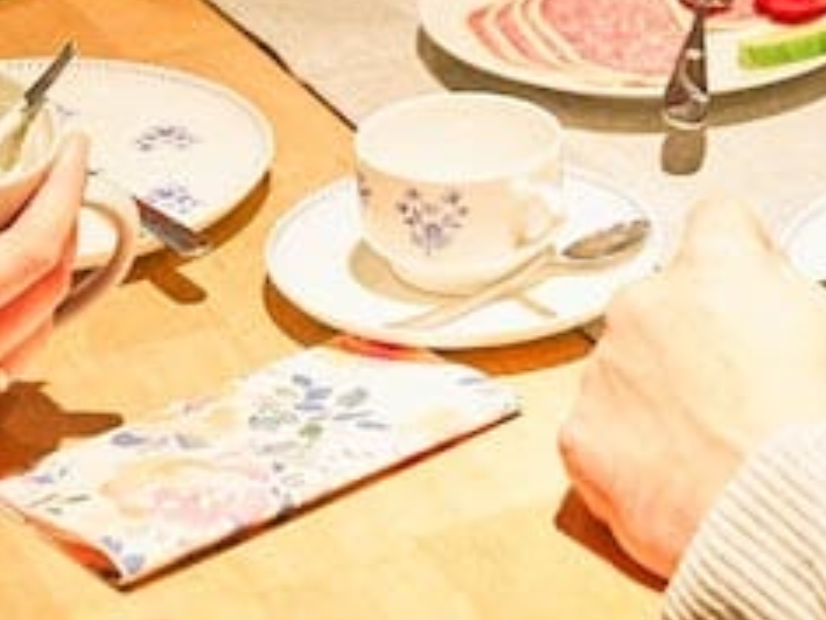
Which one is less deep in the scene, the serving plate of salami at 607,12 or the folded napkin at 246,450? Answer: the folded napkin
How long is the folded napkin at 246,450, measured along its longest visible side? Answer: about 18.1 cm
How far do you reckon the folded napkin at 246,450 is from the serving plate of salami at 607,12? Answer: about 37.4 cm
